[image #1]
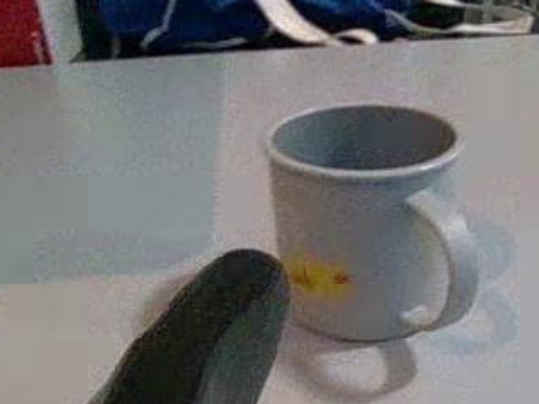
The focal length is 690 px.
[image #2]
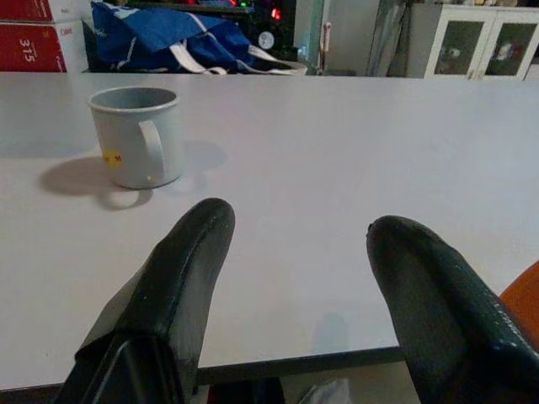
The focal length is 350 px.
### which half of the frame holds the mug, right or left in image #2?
Left

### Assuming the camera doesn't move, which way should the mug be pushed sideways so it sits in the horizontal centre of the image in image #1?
Left

